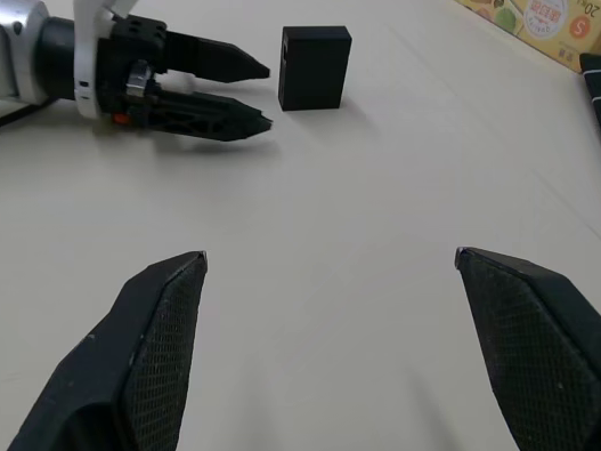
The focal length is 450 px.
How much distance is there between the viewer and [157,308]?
0.071 metres

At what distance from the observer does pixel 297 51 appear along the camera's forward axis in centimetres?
29.2

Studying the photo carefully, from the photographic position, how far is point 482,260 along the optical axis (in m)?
0.095

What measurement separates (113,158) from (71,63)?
58 mm

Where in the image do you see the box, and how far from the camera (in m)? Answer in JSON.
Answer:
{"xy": [315, 65], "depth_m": 0.302}

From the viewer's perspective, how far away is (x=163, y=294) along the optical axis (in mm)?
75

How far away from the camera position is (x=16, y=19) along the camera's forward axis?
23.7cm

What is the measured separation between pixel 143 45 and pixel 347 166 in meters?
0.141

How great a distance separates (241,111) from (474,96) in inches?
8.20

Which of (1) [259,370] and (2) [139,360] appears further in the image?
(1) [259,370]

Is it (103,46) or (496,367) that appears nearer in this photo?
(496,367)

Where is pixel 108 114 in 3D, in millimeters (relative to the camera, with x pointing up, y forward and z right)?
(73, 293, -127)

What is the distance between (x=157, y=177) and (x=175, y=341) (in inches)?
7.68

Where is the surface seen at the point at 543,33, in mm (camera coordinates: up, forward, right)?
(184, 434, 233)

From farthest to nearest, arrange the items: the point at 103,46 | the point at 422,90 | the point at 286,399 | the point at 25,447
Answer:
1. the point at 422,90
2. the point at 103,46
3. the point at 286,399
4. the point at 25,447

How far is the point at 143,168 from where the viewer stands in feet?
0.858

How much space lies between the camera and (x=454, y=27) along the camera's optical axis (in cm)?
46.6

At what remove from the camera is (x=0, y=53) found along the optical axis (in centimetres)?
24.1
